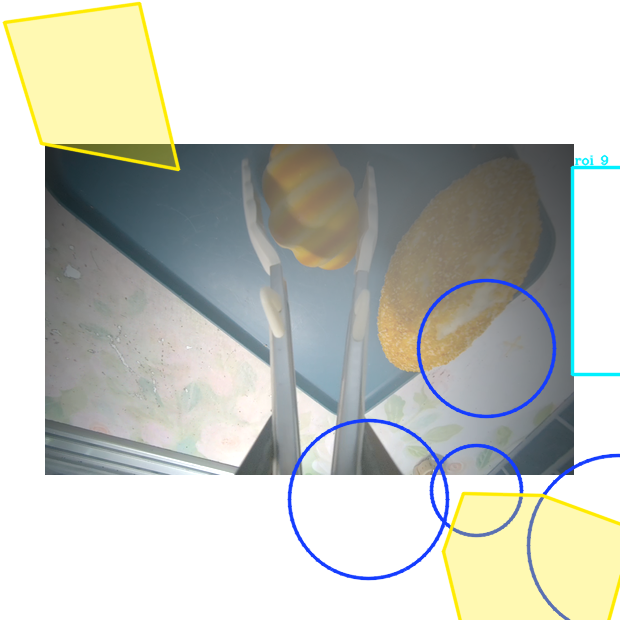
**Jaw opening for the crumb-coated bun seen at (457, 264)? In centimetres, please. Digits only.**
9

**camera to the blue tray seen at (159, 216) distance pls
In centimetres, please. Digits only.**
16

